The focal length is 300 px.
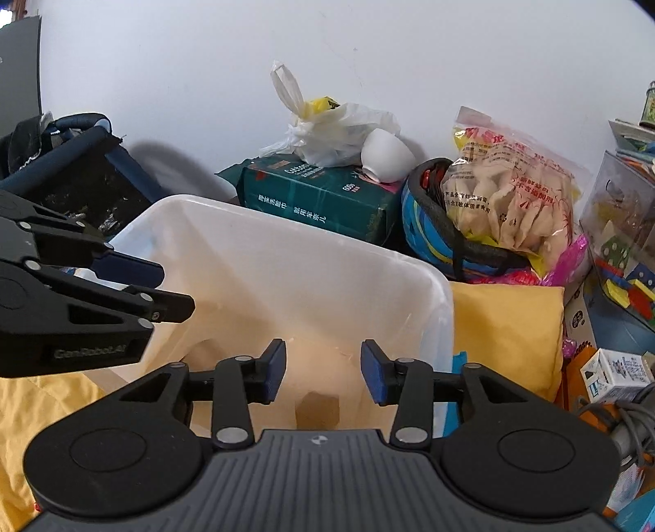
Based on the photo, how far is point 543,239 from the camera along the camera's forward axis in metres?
0.335

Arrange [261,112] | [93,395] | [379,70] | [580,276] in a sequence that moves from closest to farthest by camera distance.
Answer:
[93,395]
[580,276]
[379,70]
[261,112]

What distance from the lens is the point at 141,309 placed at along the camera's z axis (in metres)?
0.122

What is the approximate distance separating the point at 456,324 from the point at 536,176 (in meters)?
0.252

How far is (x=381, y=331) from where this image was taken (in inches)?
10.94

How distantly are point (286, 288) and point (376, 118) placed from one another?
332 mm

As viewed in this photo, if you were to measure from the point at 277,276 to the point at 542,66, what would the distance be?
0.537m

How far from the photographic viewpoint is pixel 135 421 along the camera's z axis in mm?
52

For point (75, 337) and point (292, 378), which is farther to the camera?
point (292, 378)

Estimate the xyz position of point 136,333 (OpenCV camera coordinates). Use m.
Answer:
(-0.074, 0.022, 0.102)

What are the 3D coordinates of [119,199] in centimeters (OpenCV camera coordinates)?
(-65.1, -24.2, 79.0)

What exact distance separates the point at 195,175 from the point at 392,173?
2.097ft

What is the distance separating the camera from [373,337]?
0.287 m

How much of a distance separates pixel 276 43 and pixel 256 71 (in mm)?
84

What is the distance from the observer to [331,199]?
0.450 metres

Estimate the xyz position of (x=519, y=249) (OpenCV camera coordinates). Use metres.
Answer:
(0.268, -0.037, 0.358)

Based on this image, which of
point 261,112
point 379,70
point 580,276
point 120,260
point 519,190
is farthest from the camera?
point 261,112

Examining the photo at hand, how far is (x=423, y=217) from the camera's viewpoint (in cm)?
40.1

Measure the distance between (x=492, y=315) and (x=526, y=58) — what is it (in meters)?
0.432

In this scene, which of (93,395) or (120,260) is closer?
(120,260)

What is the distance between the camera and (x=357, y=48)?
45.3cm

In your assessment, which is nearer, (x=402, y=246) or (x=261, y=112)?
(x=402, y=246)

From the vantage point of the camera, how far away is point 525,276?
35.7 centimetres
